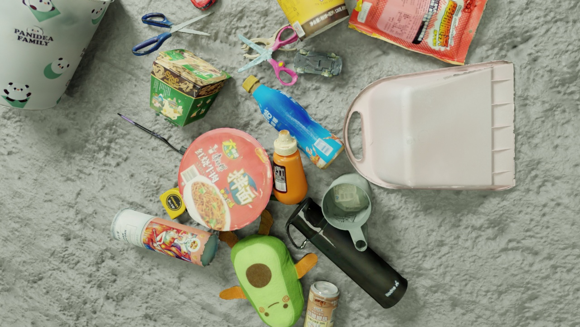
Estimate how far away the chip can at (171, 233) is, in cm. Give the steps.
Edges: (112, 220), (216, 251)
True size across the view ~ 22.3 cm
Apparent size = sqrt((216 - 112)**2 + (251 - 220)**2) = 109 px
Focal length ~ 420 px
Depth = focal length * true size / apparent size = 420 * 22.3 / 109 = 85.9 cm
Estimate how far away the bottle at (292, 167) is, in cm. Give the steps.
Edges: (287, 130), (288, 205)
True size across the view ~ 13.6 cm
Apparent size = sqrt((288 - 287)**2 + (205 - 130)**2) = 75 px
Depth = focal length * true size / apparent size = 420 * 13.6 / 75 = 76.2 cm
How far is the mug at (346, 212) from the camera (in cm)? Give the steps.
Edges: (365, 178), (356, 249)
True size across the view ~ 12.8 cm
Apparent size = sqrt((365 - 356)**2 + (249 - 178)**2) = 72 px
Depth = focal length * true size / apparent size = 420 * 12.8 / 72 = 74.7 cm
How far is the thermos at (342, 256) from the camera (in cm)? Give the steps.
Edges: (292, 213), (398, 302)
True size across the view ~ 25.6 cm
Apparent size = sqrt((398 - 292)**2 + (302 - 213)**2) = 138 px
Depth = focal length * true size / apparent size = 420 * 25.6 / 138 = 77.9 cm
